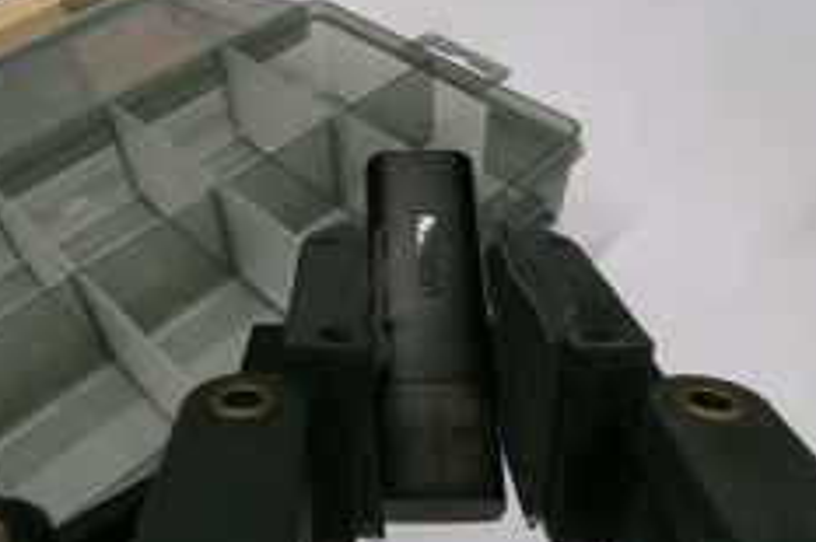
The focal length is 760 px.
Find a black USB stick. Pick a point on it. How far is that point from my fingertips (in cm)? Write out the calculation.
Where the fingertips would meet: at (449, 300), depth: about 11.2 cm
Black USB stick: at (436, 393), depth: about 9.5 cm
Forward = object depth - fingertip depth = 9.5 - 11.2 = -1.7 cm
Right of the fingertips: about -0.3 cm
Down from the fingertips: about 1.1 cm
Distance = sqrt(forward^2 + right^2 + down^2) = sqrt((-1.7)^2 + (-0.3)^2 + 1.1^2) = 2.0 cm
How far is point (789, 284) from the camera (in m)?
0.246
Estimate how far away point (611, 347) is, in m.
0.075
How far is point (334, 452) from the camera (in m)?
0.079
